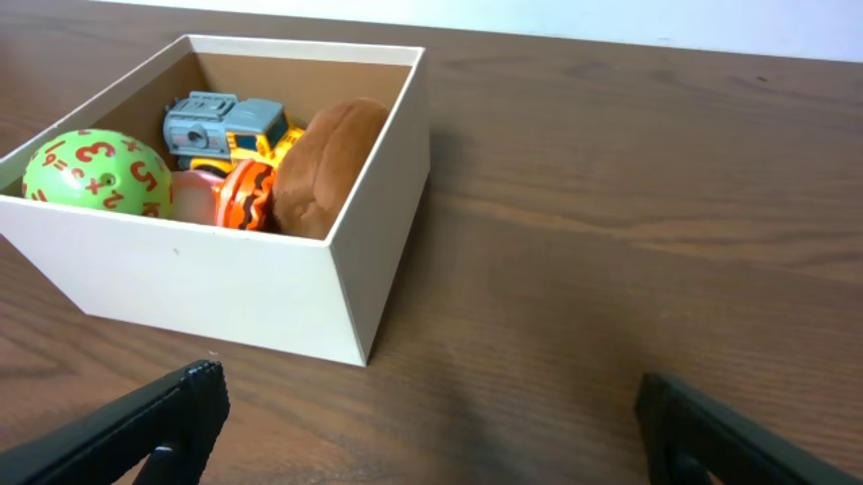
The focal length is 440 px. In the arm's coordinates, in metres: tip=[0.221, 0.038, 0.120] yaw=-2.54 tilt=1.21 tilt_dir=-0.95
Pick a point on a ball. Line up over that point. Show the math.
Ball: at (99, 173)
Spot straight below the gripper: below the image
Gap right in the image ~ -0.166 m
Gap up in the image ~ 0.132 m
Image right, in the arm's axes = (cos(yaw), sin(yaw)) = (cos(-2.54), sin(-2.54)) = (-0.824, -0.566)
Image up, in the arm's axes = (-sin(yaw), cos(yaw)) = (0.566, -0.824)
Move = gap right * image right + gap up * image up = -0.166 * (-0.824, -0.566) + 0.132 * (0.566, -0.824) = (0.211, -0.015) m
Target = tip + move = (0.221, 0.038) + (0.211, -0.015) = (0.432, 0.023) m
Length of the move = sqrt(0.211**2 + (-0.015)**2) = 0.212 m
Lined up already (within 0.02 m)? 0.212 >= 0.02, so no
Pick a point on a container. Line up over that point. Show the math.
Container: at (244, 288)
Spot straight below the gripper: below the image
Gap right in the image ~ -0.092 m
Gap up in the image ~ 0.087 m
Image right, in the arm's axes = (cos(yaw), sin(yaw)) = (cos(-2.54), sin(-2.54)) = (-0.824, -0.566)
Image up, in the arm's axes = (-sin(yaw), cos(yaw)) = (0.566, -0.824)
Move = gap right * image right + gap up * image up = -0.092 * (-0.824, -0.566) + 0.087 * (0.566, -0.824) = (0.125, -0.020) m
Target = tip + move = (0.221, 0.038) + (0.125, -0.020) = (0.346, 0.018) m
Length of the move = sqrt(0.125**2 + (-0.020)**2) = 0.127 m
Lined up already (within 0.02 m)? 0.127 >= 0.02, so no
